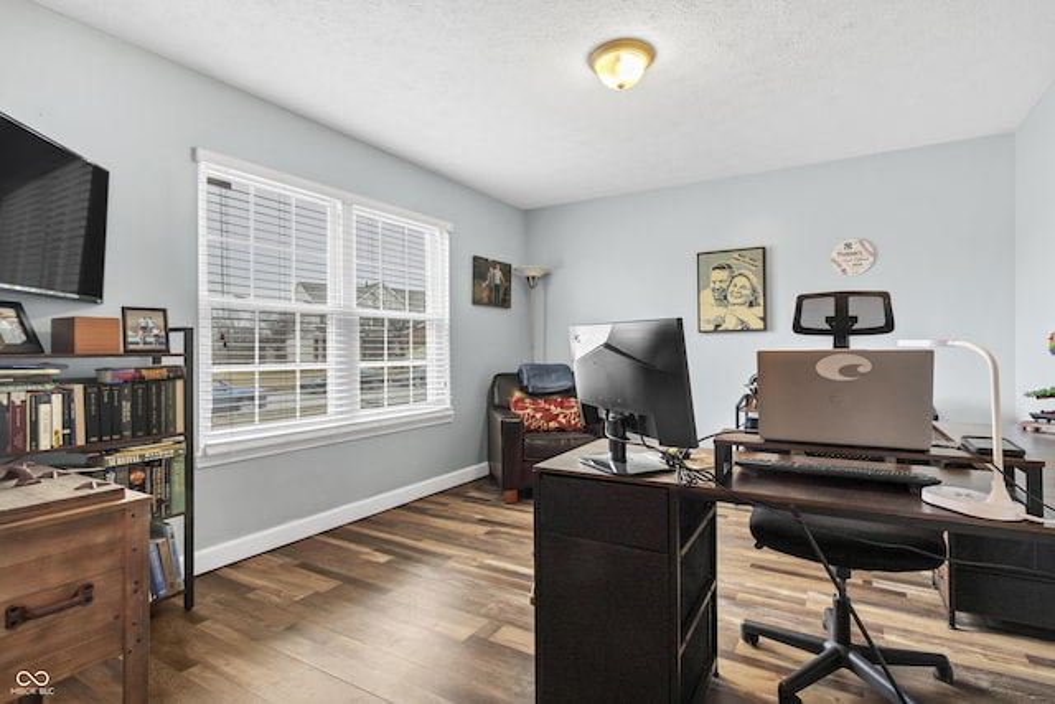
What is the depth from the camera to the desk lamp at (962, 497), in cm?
114.7
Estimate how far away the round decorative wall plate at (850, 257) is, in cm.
393.8
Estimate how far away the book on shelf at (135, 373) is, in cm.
219.5
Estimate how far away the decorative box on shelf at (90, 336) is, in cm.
202.0
